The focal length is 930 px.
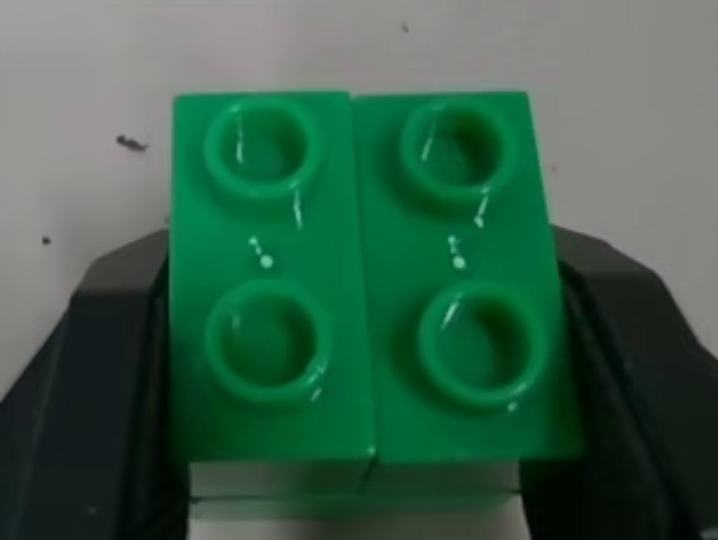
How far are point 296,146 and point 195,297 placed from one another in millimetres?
16

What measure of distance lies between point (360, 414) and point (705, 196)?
2.80 inches

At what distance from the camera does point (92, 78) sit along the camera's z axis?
12.6 cm

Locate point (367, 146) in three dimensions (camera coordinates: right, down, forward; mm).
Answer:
(1, -11, 83)

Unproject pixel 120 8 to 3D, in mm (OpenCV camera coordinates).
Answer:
(-34, -38, 129)

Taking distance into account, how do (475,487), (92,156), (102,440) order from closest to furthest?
1. (102,440)
2. (475,487)
3. (92,156)

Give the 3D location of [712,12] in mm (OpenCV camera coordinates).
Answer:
(50, -37, 134)

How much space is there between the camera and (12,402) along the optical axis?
0.068m

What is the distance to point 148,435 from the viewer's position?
0.216 ft

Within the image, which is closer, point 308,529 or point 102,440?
point 102,440

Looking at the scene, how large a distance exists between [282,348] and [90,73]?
6.8 centimetres

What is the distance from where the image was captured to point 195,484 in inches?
3.25

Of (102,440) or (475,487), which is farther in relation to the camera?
(475,487)

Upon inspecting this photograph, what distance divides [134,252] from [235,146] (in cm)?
1.6

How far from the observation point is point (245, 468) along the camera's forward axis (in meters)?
0.076

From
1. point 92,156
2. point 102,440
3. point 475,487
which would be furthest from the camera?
point 92,156

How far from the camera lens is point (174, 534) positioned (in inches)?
2.93

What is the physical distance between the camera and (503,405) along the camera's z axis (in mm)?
74

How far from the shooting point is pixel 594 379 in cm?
7.4

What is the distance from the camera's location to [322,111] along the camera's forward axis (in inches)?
3.23
